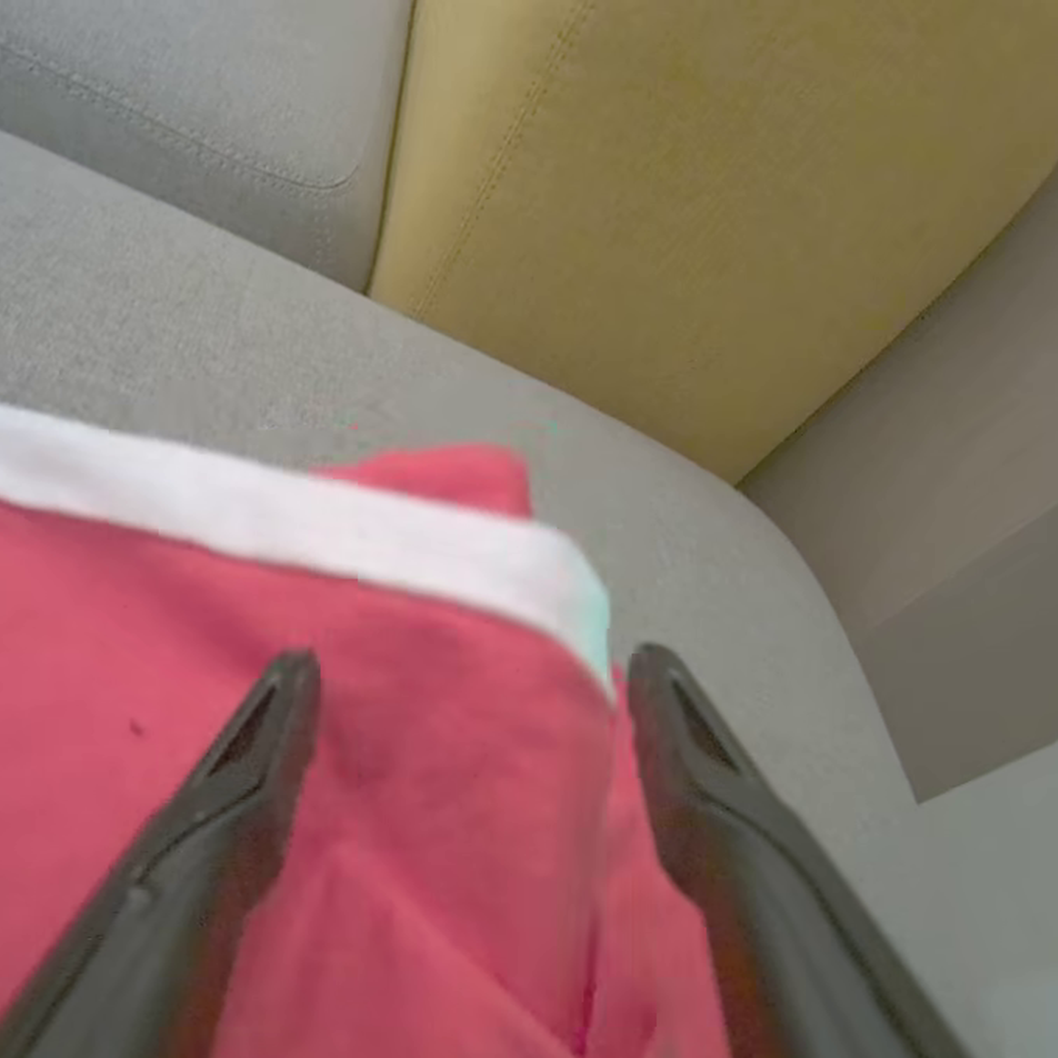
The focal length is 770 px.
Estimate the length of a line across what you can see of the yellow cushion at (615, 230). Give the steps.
Actual span ≈ 35.8 cm
Edges: (383, 230), (998, 230)
Span in pixels = 998 - 383 = 615 px
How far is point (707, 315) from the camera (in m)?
0.46
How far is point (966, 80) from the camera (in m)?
0.37
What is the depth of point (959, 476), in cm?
42.1
